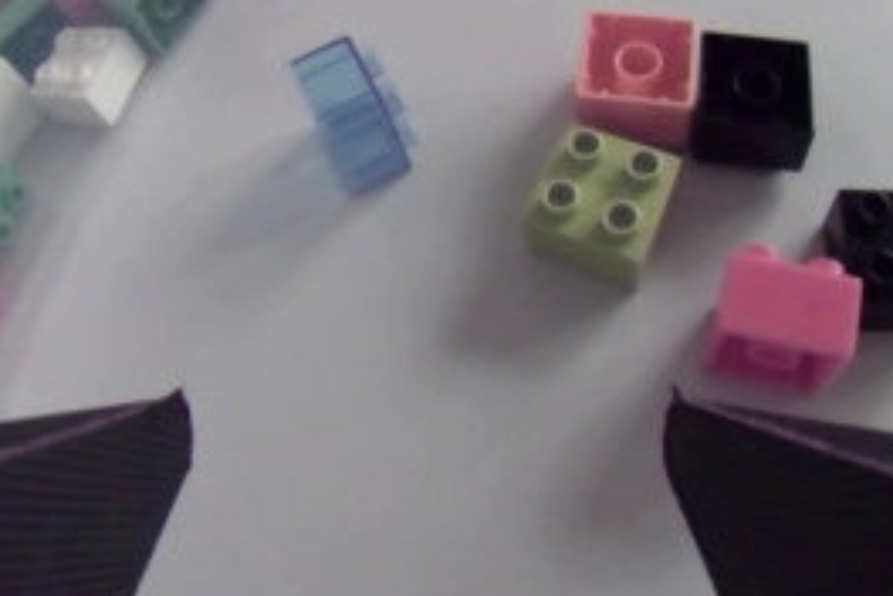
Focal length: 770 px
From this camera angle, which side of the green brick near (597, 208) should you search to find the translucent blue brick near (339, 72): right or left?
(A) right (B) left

B

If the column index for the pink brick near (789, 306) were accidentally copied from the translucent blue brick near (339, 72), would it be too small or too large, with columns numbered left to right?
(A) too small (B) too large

A

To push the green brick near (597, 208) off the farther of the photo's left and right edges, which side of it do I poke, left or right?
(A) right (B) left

A

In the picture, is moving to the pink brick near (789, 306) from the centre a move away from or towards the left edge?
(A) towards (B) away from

B

